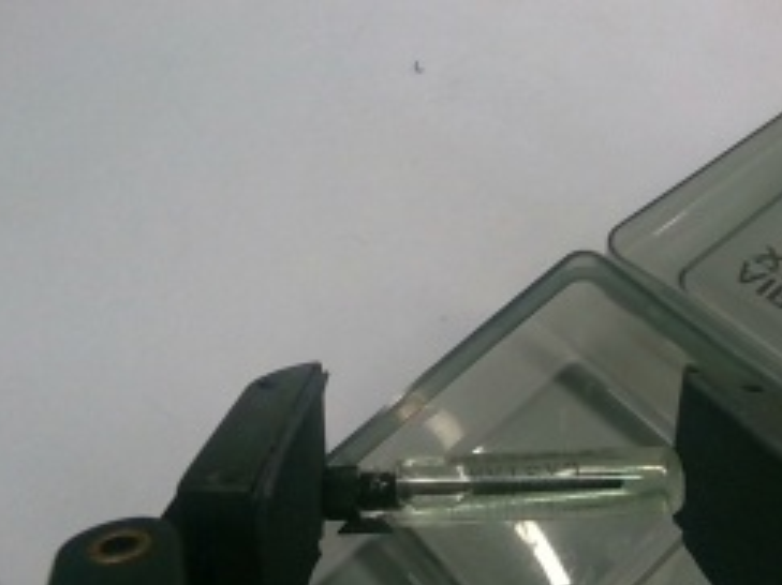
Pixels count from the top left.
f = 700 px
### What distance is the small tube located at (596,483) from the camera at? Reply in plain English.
In this image, the depth of the small tube located at (596,483) is roughly 84 mm.

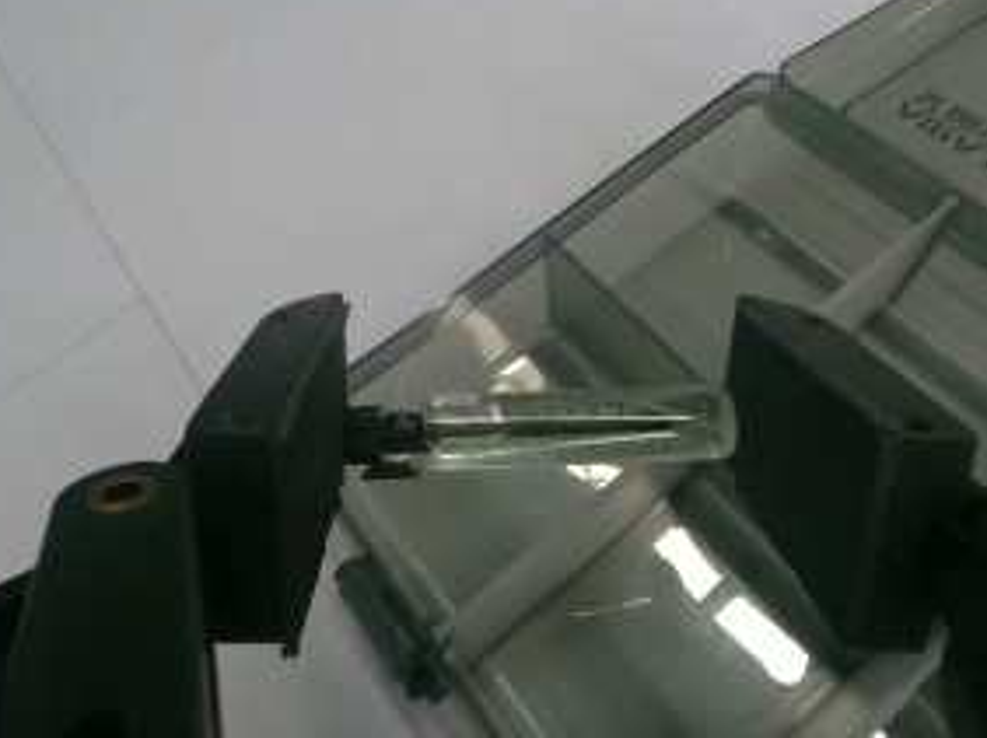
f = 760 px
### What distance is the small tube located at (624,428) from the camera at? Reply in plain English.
In this image, the depth of the small tube located at (624,428) is roughly 84 mm.

